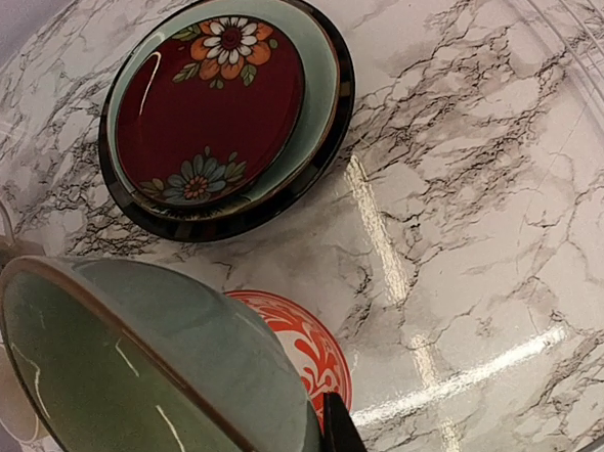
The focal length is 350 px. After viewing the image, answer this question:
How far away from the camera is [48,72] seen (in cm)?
33.9

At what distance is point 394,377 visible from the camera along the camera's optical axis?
0.221 meters

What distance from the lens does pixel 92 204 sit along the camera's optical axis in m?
0.291

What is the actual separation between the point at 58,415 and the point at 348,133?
245 millimetres

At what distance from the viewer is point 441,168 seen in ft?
0.761

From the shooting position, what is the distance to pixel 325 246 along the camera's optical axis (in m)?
0.242

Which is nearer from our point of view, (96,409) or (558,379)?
(96,409)

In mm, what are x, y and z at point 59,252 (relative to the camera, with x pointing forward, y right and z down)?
(295, -248, 26)

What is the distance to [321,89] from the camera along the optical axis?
0.220m

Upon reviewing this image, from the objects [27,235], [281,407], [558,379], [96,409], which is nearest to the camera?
[281,407]

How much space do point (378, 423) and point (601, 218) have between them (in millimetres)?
235

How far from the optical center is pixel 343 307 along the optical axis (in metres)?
0.235

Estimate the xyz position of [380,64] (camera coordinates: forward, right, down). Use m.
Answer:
(0.250, 0.062, -0.128)

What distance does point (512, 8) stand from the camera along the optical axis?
0.761 ft

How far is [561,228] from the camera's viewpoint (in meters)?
0.208

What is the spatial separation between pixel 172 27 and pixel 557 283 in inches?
14.77

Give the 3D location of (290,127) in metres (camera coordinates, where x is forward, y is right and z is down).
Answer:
(0.214, -0.008, -0.063)

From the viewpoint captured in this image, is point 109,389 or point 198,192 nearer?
point 109,389

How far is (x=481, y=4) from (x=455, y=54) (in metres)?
0.071

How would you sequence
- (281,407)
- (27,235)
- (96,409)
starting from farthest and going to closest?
(27,235), (96,409), (281,407)

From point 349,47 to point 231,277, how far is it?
20.6 centimetres

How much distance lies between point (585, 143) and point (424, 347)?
209 millimetres

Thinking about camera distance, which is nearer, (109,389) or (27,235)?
(109,389)
